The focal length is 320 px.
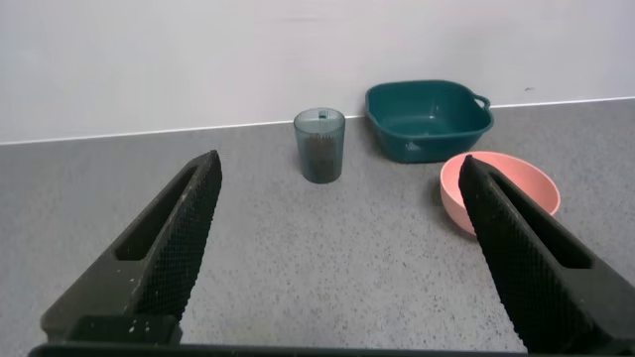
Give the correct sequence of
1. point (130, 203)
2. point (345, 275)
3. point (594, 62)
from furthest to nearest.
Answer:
point (594, 62), point (130, 203), point (345, 275)

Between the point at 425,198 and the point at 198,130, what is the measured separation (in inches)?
20.43

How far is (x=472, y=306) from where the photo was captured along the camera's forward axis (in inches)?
14.94

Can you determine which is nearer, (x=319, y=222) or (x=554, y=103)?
(x=319, y=222)

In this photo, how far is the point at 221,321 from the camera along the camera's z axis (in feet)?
1.265

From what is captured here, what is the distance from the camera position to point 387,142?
0.558 meters

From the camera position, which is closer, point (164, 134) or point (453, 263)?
point (453, 263)

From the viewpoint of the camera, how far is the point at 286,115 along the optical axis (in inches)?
28.82

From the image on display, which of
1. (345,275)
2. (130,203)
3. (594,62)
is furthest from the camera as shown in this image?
(594,62)

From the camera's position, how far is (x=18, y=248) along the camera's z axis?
497 millimetres

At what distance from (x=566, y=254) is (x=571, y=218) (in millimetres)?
509

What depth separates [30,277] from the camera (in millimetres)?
453

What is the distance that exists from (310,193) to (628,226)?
466 mm

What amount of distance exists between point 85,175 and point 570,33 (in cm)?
101.2

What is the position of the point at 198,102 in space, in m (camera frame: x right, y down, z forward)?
(-0.249, -0.166, 0.709)

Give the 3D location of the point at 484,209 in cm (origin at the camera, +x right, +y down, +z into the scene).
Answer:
(5.7, 1.1, 10.5)

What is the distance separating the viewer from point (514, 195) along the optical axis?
0.098 m

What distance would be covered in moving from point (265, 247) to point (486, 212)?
396 mm

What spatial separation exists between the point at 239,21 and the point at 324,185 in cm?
35.9

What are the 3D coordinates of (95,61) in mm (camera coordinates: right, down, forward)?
(-443, -237, 651)

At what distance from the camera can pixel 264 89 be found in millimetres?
695

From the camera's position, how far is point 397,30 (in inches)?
24.79

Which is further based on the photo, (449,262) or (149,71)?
(149,71)
